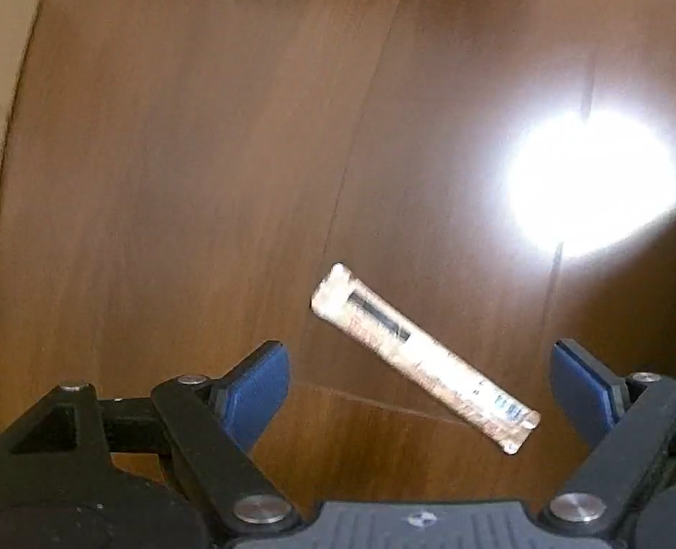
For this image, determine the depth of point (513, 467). 12.6 inches.
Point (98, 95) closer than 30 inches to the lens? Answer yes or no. Yes.
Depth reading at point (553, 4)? 13.8 inches.
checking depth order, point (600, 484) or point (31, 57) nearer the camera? Point (600, 484).
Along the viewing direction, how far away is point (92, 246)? 14.4 inches.
